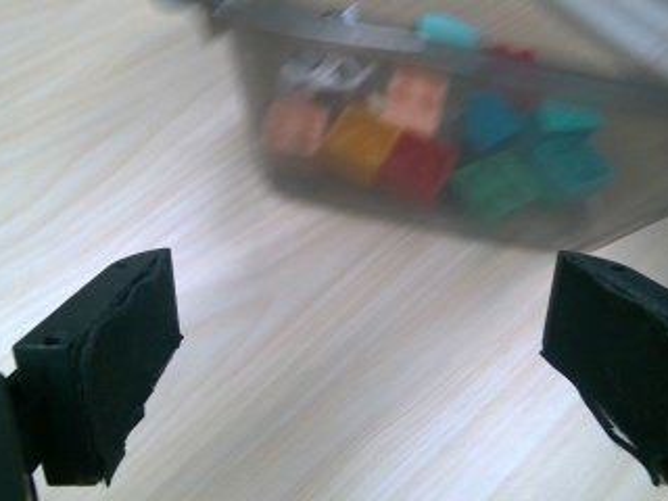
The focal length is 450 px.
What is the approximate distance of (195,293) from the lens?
0.224m

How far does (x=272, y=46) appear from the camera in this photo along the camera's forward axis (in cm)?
14.0

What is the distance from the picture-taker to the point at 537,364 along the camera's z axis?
0.228m

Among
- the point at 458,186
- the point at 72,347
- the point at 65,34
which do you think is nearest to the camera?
the point at 72,347

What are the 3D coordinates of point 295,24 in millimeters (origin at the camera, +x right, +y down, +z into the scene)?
(-11, -63, 126)

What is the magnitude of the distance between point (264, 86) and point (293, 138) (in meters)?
0.038

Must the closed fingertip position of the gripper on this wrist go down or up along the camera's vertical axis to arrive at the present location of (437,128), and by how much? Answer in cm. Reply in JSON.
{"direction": "up", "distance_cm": 5.1}

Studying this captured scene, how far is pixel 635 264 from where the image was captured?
0.850 ft

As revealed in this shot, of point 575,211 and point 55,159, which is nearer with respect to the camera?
point 575,211

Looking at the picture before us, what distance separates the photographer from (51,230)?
22.8 cm

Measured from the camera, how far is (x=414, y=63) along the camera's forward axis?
127mm

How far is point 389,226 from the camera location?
0.250m

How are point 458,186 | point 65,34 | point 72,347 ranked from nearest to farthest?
point 72,347 < point 458,186 < point 65,34

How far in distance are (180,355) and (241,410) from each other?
0.126 feet

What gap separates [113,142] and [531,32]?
293mm

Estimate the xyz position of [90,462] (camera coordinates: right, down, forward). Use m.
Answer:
(-0.036, 0.031, 0.065)

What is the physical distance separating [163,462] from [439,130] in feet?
0.582

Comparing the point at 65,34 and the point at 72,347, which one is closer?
the point at 72,347

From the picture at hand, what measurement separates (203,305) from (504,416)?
0.154 m

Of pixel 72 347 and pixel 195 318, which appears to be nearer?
pixel 72 347

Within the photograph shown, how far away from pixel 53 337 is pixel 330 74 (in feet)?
0.379

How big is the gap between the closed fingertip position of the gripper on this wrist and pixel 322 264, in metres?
0.124

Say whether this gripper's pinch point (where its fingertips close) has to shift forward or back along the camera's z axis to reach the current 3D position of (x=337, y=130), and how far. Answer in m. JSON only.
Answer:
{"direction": "forward", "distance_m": 0.069}

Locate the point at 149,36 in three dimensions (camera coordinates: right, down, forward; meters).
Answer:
(-0.120, -0.139, 0.289)

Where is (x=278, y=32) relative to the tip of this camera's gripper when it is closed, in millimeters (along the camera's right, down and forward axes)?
(-22, -68, 12)

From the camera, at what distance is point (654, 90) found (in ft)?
0.431

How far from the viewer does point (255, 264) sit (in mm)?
233
